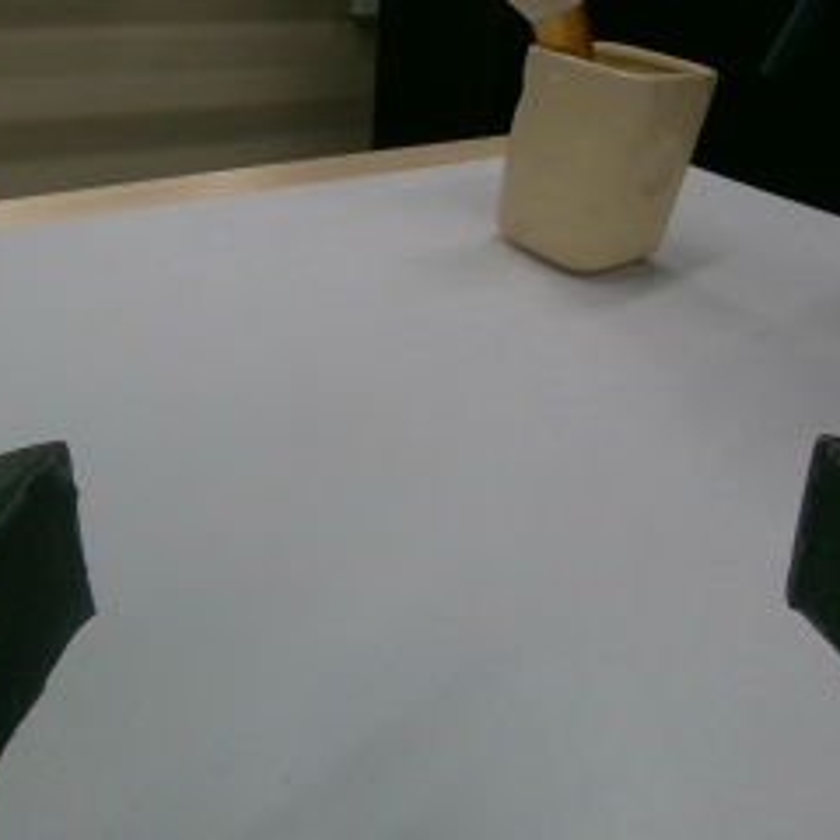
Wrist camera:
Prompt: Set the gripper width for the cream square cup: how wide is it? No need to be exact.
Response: 9 cm.

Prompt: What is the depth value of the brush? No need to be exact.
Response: 39 cm.

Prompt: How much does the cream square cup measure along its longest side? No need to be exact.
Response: 14 cm.

